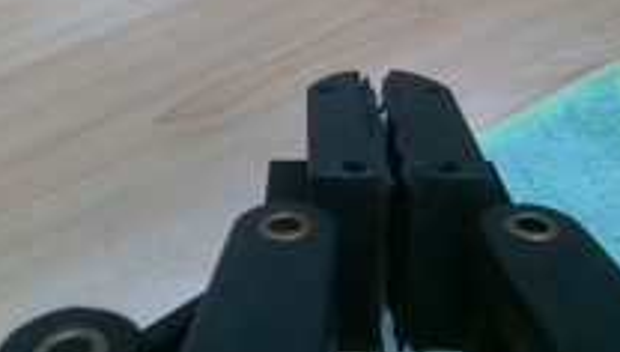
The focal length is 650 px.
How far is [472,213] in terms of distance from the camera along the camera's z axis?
0.09 meters

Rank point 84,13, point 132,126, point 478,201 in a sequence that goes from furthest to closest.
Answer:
point 84,13, point 132,126, point 478,201

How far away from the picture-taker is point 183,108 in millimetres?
243

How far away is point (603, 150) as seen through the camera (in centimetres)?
25.6

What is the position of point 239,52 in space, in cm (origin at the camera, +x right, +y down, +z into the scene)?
(-2.8, -5.0, 25.8)

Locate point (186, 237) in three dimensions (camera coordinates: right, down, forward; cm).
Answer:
(-4.2, 2.0, 22.1)

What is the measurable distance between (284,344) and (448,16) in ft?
0.80

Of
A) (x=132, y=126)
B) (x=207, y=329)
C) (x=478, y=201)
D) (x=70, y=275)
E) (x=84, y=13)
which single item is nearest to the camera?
(x=207, y=329)

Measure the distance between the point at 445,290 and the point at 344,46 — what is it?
7.51 inches

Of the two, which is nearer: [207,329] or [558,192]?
[207,329]

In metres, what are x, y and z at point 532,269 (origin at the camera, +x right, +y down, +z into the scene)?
(0.024, 0.010, 0.069)

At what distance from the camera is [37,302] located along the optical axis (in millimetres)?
206

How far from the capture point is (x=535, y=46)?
0.28m

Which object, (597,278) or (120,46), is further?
(120,46)

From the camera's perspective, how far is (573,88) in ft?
0.88

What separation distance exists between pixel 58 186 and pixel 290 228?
166 mm

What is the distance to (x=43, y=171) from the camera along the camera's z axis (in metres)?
0.23

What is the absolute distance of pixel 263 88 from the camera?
0.25 metres

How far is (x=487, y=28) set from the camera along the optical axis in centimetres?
27.9

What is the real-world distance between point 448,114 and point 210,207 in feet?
0.46

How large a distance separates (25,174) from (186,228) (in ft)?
0.19

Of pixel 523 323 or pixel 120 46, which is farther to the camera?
pixel 120 46
